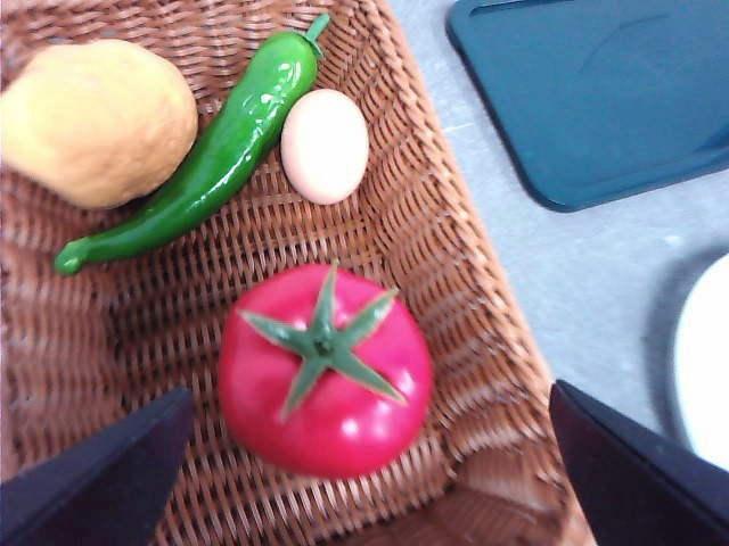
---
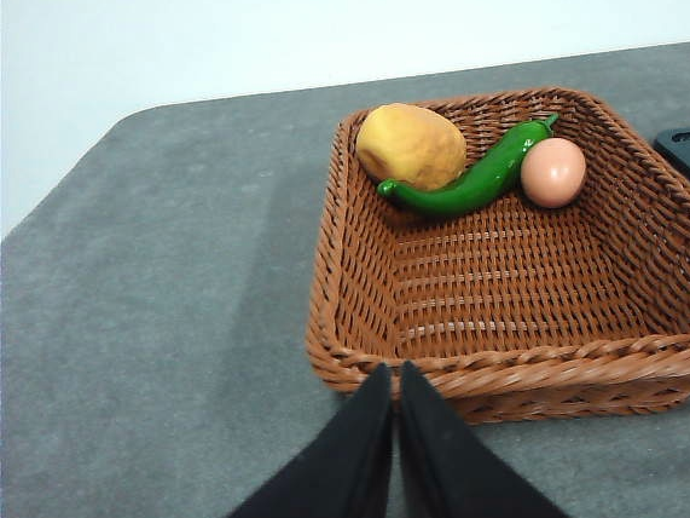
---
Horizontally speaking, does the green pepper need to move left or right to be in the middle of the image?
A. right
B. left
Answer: B
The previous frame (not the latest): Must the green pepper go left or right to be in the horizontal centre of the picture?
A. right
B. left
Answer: A
